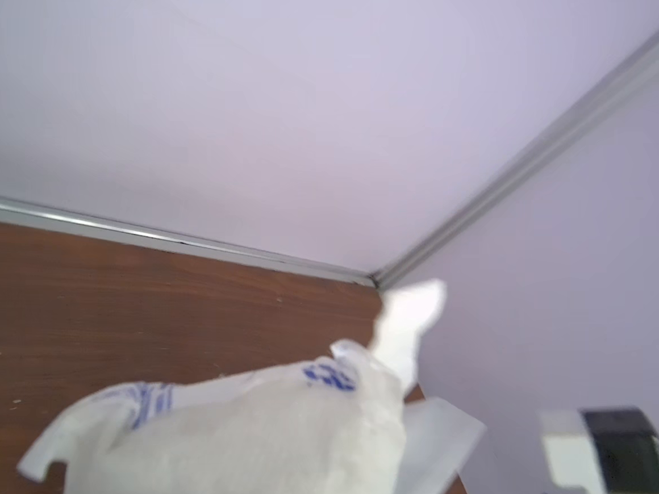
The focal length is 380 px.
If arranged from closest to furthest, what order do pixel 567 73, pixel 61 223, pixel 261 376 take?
pixel 261 376
pixel 61 223
pixel 567 73

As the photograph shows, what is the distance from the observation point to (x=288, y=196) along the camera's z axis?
2.066 ft

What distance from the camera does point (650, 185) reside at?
0.632 metres

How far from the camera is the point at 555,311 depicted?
2.229ft

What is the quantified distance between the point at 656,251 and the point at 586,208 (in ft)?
0.347

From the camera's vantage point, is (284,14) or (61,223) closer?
(284,14)

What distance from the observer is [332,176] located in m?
0.627

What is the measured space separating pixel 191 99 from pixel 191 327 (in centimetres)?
28.2

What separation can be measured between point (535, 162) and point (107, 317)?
71.2 centimetres

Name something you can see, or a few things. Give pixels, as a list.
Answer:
- ice pack (236, 469)

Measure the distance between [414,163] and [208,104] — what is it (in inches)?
13.85

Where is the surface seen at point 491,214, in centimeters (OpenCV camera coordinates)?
(29.2, -5.2, 78.9)

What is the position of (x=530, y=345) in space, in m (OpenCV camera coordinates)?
(0.324, 0.157, 0.695)

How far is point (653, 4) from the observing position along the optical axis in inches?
22.65

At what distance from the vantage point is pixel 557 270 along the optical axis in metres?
0.690

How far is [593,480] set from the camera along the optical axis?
20.7 centimetres

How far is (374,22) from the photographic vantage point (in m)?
0.459

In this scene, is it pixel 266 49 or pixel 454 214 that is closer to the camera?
pixel 266 49
